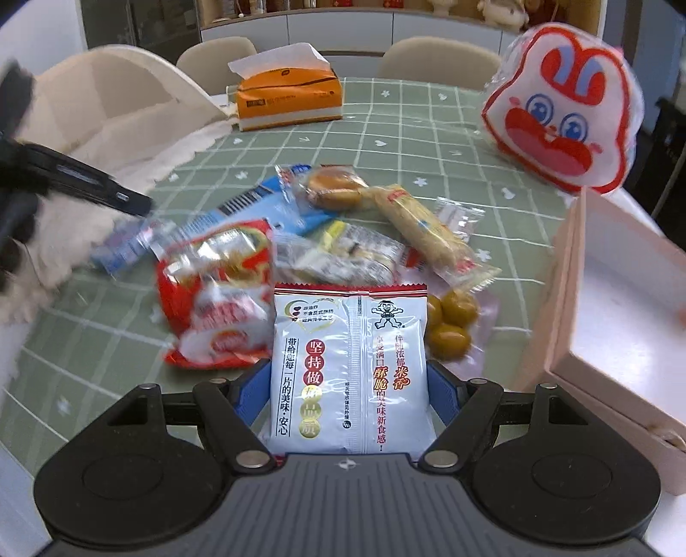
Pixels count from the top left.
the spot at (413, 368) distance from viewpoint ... 0.12m.
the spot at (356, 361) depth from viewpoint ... 0.12m.
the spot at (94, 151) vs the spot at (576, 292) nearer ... The spot at (576, 292).
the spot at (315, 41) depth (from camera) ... 0.98m.
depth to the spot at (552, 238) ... 0.27m.
